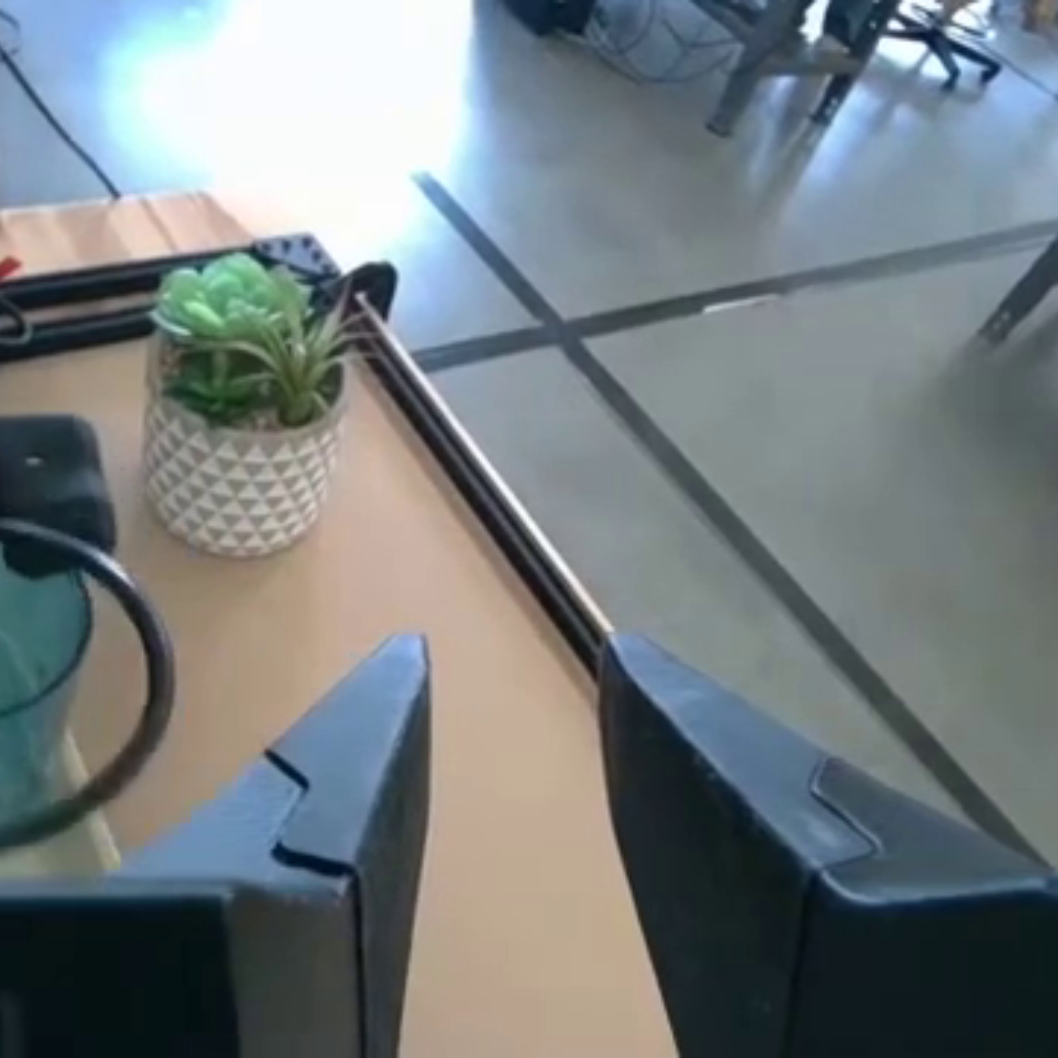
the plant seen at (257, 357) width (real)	0.11 m
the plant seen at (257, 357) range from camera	0.60 m
